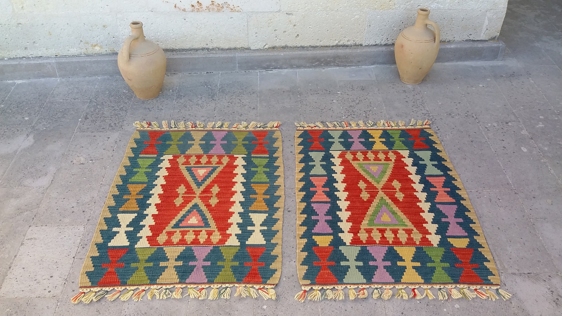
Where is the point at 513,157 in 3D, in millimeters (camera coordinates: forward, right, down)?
(3004, 1635, -3)

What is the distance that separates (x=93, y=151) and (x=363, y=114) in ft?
6.77

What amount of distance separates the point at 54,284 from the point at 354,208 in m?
1.74

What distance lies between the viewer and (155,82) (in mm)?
3457

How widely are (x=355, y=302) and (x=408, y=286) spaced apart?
0.31 m

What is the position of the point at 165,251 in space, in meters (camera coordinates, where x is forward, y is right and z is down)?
(2.44, -0.66, 0.54)

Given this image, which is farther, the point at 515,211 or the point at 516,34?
the point at 516,34

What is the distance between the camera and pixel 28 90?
3672mm

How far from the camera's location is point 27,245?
2.45 m

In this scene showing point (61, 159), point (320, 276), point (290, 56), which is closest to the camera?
point (320, 276)

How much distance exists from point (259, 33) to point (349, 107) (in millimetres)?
1077

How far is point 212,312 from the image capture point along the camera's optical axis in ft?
7.09

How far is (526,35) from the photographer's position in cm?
438

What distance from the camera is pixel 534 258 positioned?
7.83ft

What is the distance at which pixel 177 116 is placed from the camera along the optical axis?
3.41 metres

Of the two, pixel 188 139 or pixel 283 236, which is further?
pixel 188 139

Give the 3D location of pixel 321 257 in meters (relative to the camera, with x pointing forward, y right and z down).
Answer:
(2.39, 0.23, 0.56)

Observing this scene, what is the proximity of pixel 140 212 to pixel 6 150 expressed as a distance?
4.11 feet

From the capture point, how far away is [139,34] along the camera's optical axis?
10.9ft

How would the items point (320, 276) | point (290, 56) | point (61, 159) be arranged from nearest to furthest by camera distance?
1. point (320, 276)
2. point (61, 159)
3. point (290, 56)

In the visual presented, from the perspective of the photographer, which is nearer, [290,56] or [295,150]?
[295,150]

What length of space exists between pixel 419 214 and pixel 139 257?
5.52 ft

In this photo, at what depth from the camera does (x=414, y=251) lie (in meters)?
2.43
